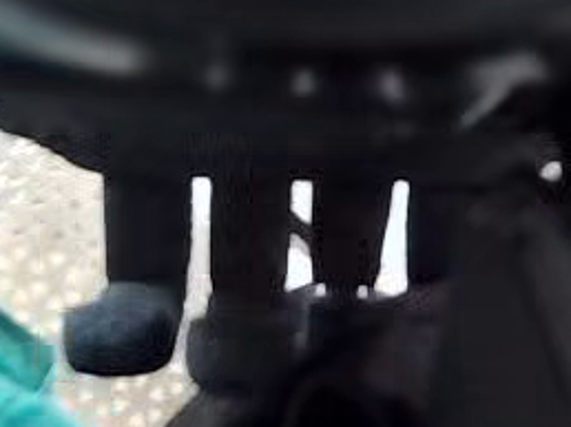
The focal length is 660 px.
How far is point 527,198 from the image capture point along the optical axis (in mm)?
55

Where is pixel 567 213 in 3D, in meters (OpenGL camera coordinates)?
(0.023, 0.000, -0.054)

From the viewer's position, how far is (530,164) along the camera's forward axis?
6.6 cm

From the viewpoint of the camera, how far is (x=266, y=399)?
0.089m

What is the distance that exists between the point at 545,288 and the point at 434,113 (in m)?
0.017

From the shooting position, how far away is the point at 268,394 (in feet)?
0.293

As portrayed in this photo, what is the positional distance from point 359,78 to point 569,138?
0.019 meters

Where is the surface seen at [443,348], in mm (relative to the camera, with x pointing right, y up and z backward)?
(16, -13, -64)

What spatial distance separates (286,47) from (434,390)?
37 mm

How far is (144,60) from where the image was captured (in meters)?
0.053

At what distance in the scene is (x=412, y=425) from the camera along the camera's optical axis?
0.077m

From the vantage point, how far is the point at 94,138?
2.67 inches

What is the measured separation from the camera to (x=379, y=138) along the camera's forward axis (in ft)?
0.202

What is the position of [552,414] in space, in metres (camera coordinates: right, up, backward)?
(0.021, -0.016, -0.050)

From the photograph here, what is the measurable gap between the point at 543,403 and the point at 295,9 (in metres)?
0.035

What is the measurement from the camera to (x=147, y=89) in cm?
5.6
